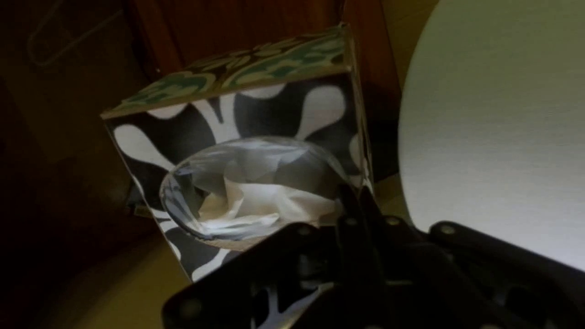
1. Is the point at [341, 207] located more distant from the camera compared to the point at [454, 169]?
No
2. Which is the closer of the two, the point at [438, 198] or the point at [569, 119]? Use a full sentence.
In the depth comparison of the point at [438, 198] and the point at [569, 119], the closer one is the point at [569, 119].
3. which is nearer, the tissue dispenser at [242, 153] or the point at [331, 72]
Use a full sentence.
For the tissue dispenser at [242, 153] versus the point at [331, 72], closer to the camera is the point at [331, 72].
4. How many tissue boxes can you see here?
One
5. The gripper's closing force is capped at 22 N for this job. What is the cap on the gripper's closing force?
22 N
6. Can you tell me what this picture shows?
A black gripper is in front of a patterned tissue box with white tissue showing in its oval opening, next to a large pale rounded surface in a dim room.
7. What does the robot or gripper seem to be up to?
Pulling a tissue from the box
